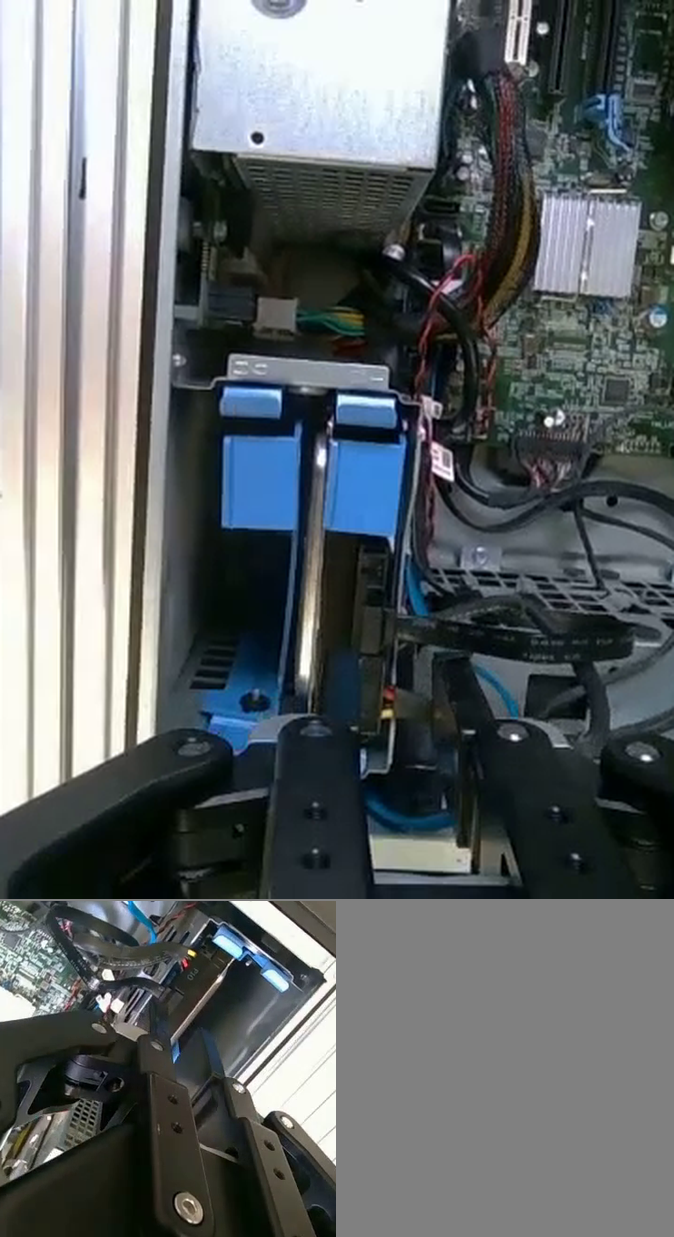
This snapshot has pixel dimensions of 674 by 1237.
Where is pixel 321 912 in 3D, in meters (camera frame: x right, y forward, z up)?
(0.073, 0.166, 0.074)

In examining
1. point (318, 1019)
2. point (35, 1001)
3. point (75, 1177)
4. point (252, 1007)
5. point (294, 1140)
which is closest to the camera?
point (75, 1177)

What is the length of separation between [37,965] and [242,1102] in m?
0.270

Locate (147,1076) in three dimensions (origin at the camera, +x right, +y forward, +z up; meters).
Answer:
(-0.006, 0.100, -0.002)

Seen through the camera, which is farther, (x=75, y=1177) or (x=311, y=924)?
(x=311, y=924)

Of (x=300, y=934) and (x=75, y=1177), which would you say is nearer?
(x=75, y=1177)

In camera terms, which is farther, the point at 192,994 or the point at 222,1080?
the point at 192,994

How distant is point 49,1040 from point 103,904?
25.4 centimetres

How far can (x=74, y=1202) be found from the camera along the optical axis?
0.216 feet

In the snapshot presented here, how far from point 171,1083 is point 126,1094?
0.017m

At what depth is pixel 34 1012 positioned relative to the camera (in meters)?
0.339

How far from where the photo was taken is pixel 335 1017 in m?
0.368

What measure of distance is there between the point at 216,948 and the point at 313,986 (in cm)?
5.6

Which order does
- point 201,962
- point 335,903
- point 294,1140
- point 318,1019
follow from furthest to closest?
point 318,1019 → point 201,962 → point 335,903 → point 294,1140

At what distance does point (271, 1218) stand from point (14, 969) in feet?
1.049

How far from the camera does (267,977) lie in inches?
7.57

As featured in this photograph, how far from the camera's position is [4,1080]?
7.5 cm

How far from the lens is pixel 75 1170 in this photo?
0.072 m

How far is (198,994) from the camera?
0.668ft

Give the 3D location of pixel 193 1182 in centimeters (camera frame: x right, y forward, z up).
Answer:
(0.5, 7.3, -2.2)

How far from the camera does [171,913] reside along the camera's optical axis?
0.740 feet

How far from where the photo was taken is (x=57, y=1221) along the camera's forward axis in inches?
2.42

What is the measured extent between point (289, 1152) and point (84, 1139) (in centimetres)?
17.7
